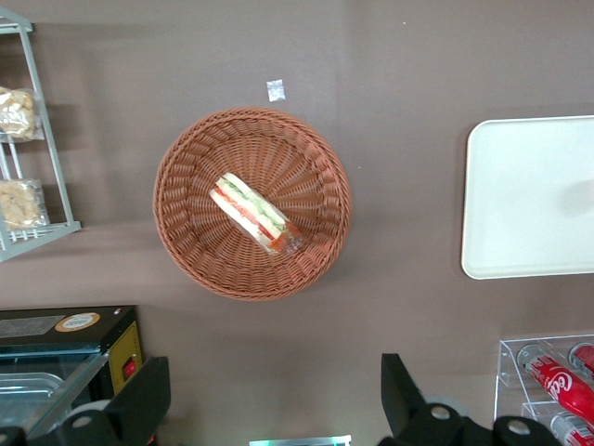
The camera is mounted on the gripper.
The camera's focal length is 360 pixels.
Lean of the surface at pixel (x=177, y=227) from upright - 30 degrees
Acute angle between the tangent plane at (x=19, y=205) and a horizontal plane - 7 degrees
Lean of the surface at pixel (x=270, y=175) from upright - 90 degrees
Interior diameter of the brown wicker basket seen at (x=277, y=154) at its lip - 27.4 cm
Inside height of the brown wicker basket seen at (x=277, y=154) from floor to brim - 4.7 cm
